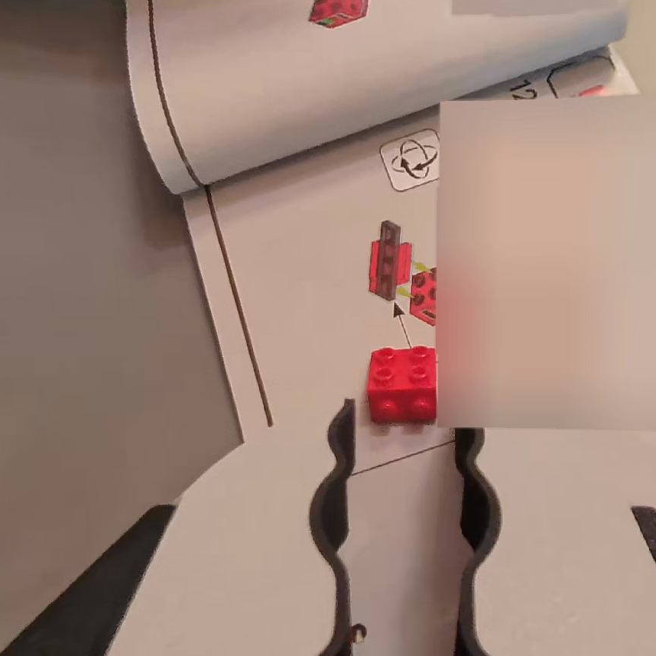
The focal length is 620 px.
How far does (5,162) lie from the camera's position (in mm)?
215

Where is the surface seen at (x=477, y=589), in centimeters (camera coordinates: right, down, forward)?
(1.9, 3.4, 7.3)

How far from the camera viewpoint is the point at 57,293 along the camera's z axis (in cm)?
18.8

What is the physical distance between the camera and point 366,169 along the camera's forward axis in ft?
0.589

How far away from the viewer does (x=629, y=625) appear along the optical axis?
0.065 metres

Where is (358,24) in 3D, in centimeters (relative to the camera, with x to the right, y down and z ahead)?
(1.0, -7.4, 17.3)

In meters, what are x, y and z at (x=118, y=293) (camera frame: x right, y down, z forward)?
(-0.055, -0.007, 0.184)

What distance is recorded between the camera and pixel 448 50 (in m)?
0.166

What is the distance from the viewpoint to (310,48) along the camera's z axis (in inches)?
6.84

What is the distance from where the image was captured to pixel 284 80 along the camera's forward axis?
0.172m

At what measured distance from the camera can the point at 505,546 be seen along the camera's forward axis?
8.0 cm

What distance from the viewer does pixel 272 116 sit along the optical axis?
0.172 meters
